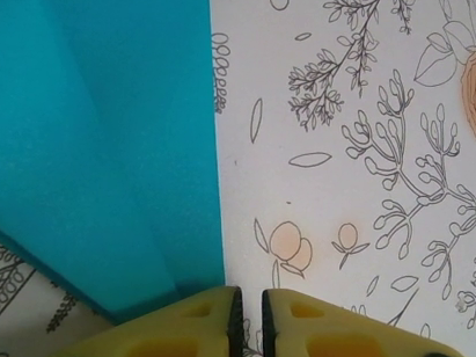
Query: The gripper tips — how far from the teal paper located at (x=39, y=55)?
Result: 64 millimeters
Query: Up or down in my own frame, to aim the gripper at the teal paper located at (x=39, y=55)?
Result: up
